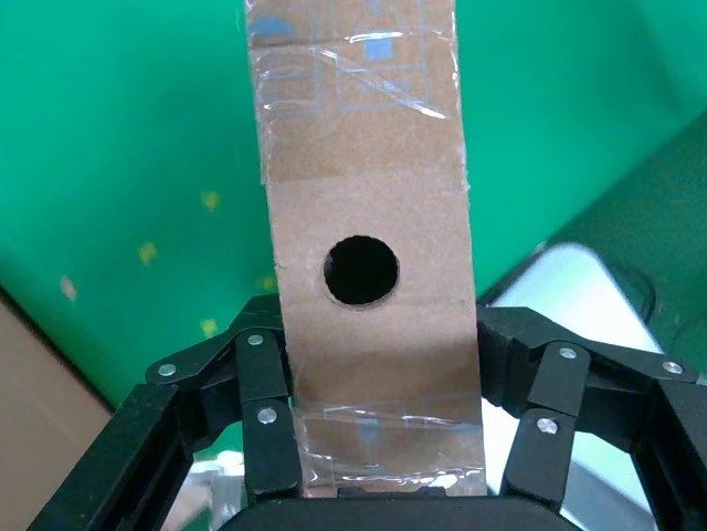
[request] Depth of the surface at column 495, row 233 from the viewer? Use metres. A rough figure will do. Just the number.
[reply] 0.45
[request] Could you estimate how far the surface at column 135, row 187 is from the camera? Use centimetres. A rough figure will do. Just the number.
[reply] 34
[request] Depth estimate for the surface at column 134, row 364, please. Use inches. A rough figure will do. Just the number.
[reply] 14
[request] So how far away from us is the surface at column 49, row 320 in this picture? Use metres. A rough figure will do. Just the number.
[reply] 0.34
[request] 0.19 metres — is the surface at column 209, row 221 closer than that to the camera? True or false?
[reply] False.
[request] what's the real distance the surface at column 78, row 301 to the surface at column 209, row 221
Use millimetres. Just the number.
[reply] 110
